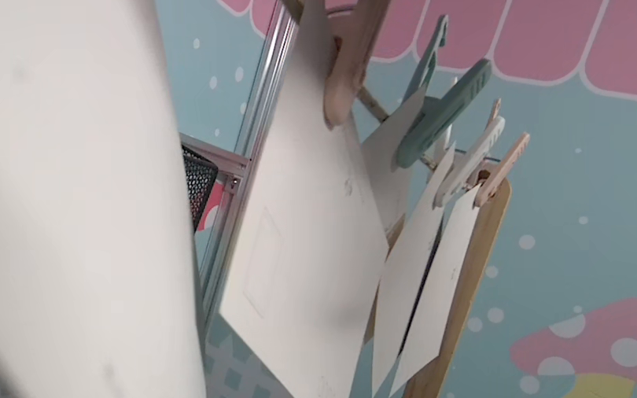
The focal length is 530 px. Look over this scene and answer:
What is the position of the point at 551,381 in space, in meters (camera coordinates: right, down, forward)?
(0.286, 0.224, 0.734)

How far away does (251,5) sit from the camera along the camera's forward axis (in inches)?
33.70

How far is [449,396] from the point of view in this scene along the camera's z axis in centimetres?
77.3

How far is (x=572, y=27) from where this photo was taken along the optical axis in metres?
0.78

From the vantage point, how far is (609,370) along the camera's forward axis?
71.6cm

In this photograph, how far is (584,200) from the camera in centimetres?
75.0

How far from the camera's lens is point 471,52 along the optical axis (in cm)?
82.0

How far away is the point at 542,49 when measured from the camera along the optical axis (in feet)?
2.59

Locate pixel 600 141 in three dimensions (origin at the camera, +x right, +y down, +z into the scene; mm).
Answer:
(326, -56, 753)

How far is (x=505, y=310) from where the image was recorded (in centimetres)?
76.4

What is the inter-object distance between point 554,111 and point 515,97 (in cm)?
4.9

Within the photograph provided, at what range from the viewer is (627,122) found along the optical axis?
2.450ft

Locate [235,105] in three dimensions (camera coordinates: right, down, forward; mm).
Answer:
(-141, -139, 880)

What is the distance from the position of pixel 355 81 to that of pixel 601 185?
2.171 feet
